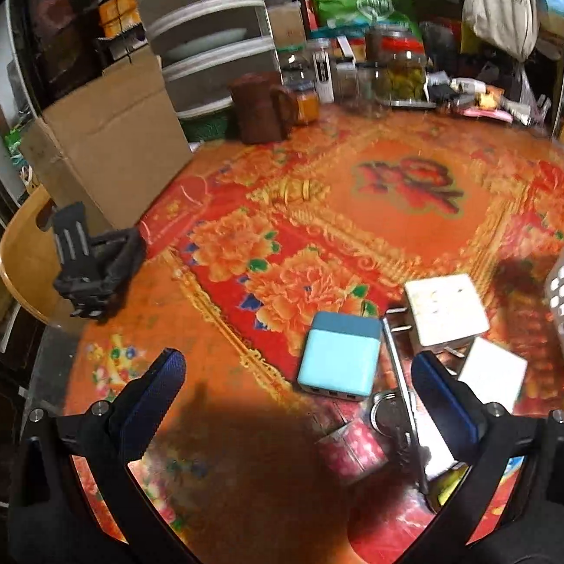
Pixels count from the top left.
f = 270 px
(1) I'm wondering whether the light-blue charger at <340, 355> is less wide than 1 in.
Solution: Nope
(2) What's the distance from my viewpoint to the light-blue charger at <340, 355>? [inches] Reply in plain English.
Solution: Along the camera's viewing axis, the light-blue charger at <340, 355> is 5.6 in out.
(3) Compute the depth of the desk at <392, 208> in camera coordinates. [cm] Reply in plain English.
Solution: The estimated depth of the desk at <392, 208> from the camera is 25.7 cm.
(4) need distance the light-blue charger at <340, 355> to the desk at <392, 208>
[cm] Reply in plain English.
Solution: The light-blue charger at <340, 355> and the desk at <392, 208> sit about 17.7 cm from each other.
